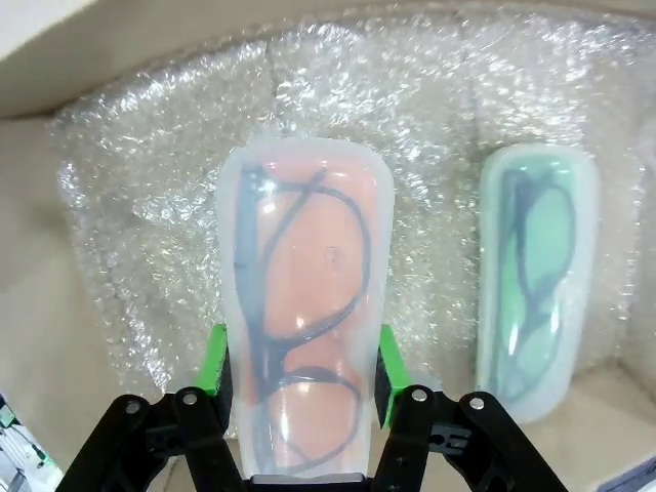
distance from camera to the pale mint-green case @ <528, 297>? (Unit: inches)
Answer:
6.5 in
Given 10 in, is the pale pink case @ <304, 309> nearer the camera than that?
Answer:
Yes
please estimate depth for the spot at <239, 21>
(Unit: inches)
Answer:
4.9 in
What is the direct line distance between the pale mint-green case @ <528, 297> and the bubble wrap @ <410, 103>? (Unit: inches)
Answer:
4.4 in
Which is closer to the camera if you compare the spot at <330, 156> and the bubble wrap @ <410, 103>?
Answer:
The spot at <330, 156>
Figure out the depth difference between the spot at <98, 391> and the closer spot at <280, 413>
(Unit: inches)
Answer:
1.3 in
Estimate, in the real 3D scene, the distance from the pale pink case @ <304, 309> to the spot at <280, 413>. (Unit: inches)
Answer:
1.8 in
